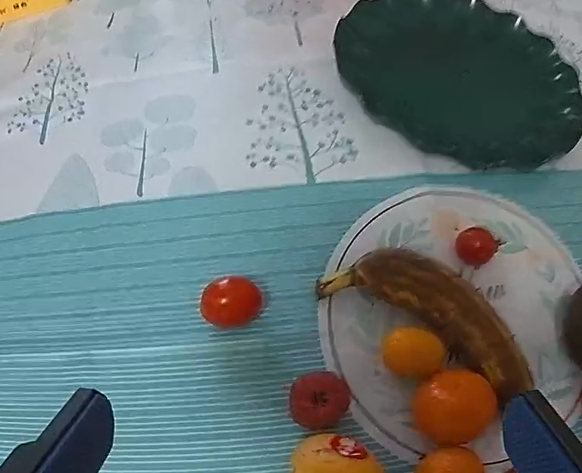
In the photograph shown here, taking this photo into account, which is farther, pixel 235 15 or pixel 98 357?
pixel 235 15

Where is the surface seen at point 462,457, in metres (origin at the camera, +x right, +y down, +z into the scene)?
(0.091, 0.117, 0.216)

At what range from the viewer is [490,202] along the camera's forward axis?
333mm

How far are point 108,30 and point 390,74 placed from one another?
0.986 ft

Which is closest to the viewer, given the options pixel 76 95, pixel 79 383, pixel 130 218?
pixel 79 383

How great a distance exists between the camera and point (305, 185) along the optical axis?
0.338 metres

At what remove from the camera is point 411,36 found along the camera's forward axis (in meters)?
0.417

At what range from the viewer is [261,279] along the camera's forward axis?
11.89 inches

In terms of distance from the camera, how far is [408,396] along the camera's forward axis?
0.863ft

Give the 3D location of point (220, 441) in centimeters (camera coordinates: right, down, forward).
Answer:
(-4.2, 11.9, 25.1)

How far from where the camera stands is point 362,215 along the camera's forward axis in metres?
0.325

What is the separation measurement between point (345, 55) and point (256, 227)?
17.4 centimetres

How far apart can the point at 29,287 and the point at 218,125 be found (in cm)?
19.4

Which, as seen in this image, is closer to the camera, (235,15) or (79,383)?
(79,383)

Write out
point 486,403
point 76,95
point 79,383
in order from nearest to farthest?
point 486,403, point 79,383, point 76,95

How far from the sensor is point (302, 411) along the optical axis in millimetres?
237

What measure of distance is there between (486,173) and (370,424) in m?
0.215

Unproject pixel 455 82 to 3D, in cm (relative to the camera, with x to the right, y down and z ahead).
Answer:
(14.8, -14.1, 38.7)

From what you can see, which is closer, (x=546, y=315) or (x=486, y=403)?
(x=486, y=403)

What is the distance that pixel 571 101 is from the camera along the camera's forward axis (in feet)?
1.191

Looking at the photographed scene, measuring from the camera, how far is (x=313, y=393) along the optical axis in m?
0.239

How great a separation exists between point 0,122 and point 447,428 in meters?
0.454

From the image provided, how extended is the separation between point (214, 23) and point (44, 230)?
0.267 metres
